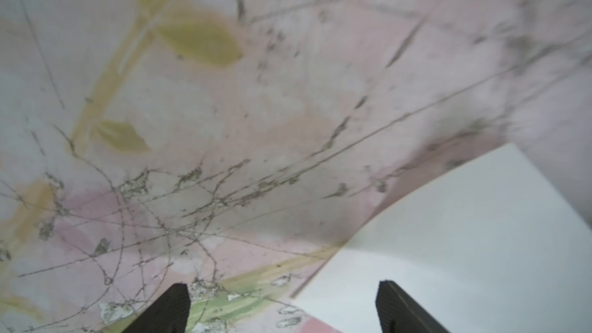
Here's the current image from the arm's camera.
To be level with the paper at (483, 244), the gripper must still advance 22 millimetres.
Measured against the claw, the paper lies right.
